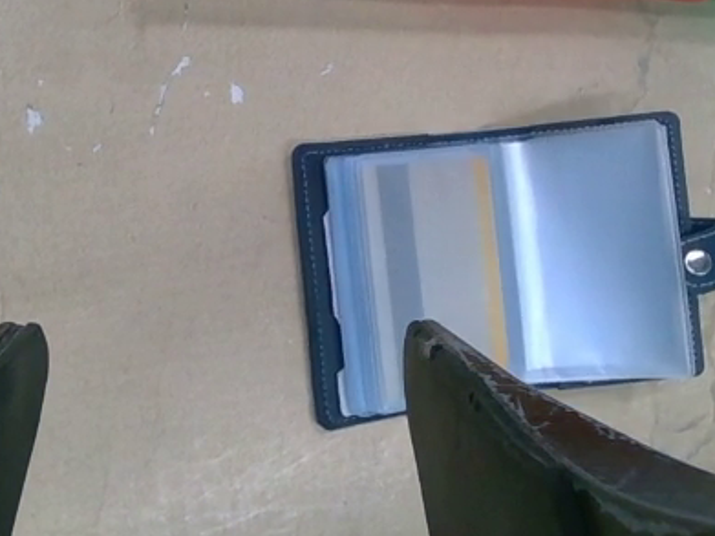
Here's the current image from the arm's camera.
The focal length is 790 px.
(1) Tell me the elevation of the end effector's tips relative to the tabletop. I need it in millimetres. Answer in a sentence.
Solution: The drop is 125 mm.
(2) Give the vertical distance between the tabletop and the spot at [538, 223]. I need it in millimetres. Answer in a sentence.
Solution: Its height is 16 mm.
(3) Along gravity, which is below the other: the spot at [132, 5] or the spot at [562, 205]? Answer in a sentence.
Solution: The spot at [132, 5] is lower.
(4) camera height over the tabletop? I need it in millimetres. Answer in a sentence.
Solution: The camera is at 269 mm.
